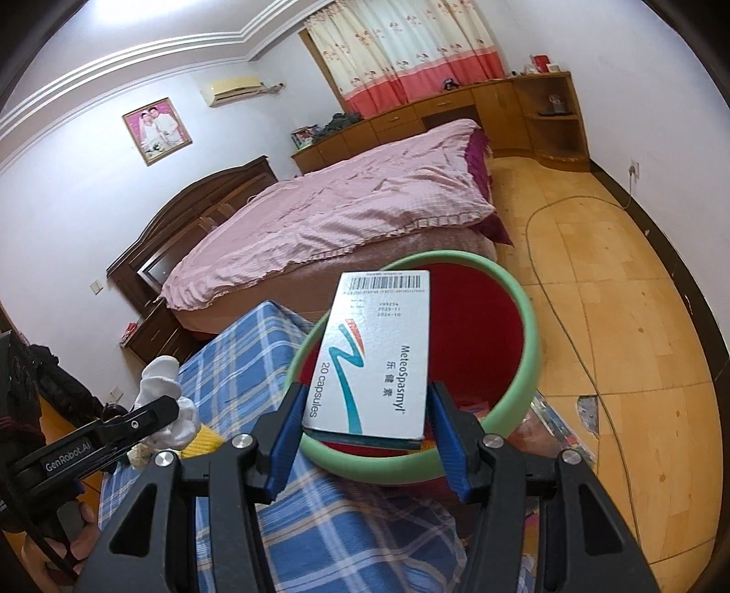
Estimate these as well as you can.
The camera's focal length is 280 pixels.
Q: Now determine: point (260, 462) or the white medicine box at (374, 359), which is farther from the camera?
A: the white medicine box at (374, 359)
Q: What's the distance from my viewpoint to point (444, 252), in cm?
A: roughly 29.0 centimeters
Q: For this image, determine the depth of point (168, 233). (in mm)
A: roughly 1818 millimeters
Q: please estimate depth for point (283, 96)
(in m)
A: roughly 2.780 meters
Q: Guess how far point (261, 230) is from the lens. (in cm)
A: roughly 148.9 centimeters
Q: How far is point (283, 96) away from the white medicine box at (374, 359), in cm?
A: roughly 416.3 centimeters
